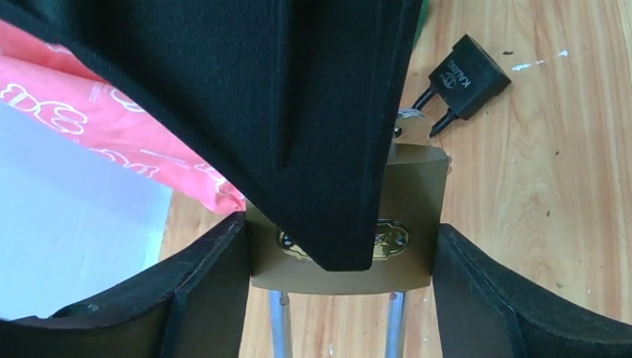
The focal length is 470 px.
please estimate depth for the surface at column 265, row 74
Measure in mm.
87 mm.
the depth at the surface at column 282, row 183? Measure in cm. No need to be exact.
10 cm.
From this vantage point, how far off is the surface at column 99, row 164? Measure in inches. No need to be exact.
26 in.
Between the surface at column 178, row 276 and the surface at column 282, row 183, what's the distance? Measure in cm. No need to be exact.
3 cm.
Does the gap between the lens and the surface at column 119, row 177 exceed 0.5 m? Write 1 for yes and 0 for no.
1
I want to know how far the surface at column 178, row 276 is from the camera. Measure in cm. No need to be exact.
9 cm.
